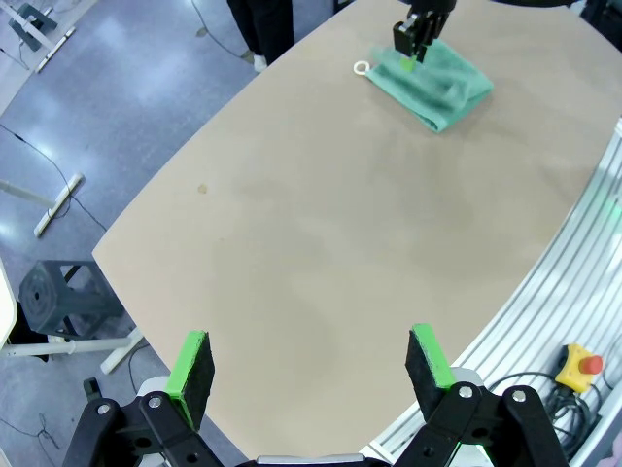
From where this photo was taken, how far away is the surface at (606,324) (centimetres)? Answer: 55.6 centimetres from the camera.
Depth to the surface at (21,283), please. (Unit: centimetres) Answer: I'd estimate 121.0 centimetres.
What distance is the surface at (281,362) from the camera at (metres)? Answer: Roughly 0.521 metres.
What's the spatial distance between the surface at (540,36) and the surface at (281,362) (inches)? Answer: Roughly 33.1 inches in a straight line.
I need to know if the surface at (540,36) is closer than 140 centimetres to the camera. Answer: Yes
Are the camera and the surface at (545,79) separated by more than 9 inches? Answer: Yes
